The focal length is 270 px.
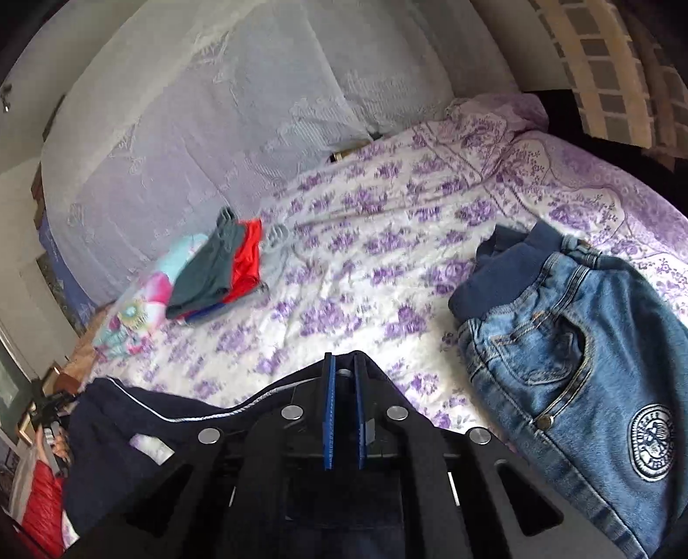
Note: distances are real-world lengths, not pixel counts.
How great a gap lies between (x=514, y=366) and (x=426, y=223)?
0.296 meters

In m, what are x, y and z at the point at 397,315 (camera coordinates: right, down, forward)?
(0.053, 0.036, 0.260)

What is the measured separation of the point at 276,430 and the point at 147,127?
0.963 meters

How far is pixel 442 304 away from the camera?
0.243 meters

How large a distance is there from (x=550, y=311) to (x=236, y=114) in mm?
751

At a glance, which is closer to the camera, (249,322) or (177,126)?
(249,322)

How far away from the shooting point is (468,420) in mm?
139

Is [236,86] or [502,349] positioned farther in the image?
[236,86]

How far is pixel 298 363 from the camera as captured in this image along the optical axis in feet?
0.863

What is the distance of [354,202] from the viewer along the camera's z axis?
1.689ft

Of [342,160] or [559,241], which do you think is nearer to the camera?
[559,241]

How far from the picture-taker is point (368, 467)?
59 mm

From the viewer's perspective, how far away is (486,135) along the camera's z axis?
0.419m

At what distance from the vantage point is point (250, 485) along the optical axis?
4.4 centimetres

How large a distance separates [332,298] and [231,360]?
15.4cm

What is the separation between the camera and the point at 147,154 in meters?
0.629

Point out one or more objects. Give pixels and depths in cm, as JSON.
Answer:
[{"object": "bed", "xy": [364, 257], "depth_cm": 38.7}]

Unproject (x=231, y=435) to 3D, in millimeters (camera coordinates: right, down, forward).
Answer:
(-34, 46, 65)
